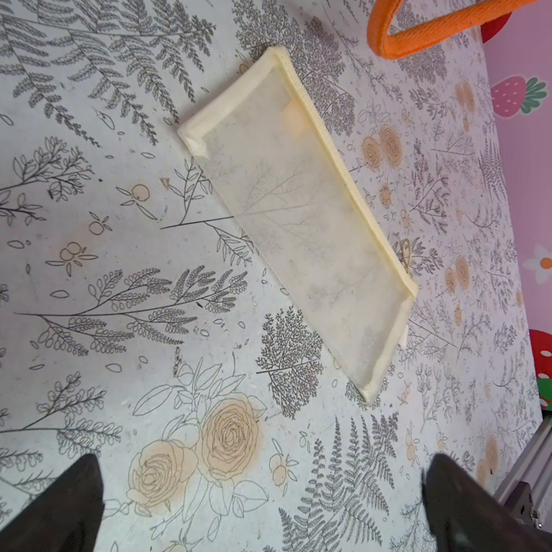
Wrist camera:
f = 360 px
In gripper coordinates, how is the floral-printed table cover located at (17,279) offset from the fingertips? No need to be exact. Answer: left by 10 cm / up by 2 cm / forward by 6 cm
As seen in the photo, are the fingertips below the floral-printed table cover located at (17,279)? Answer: yes
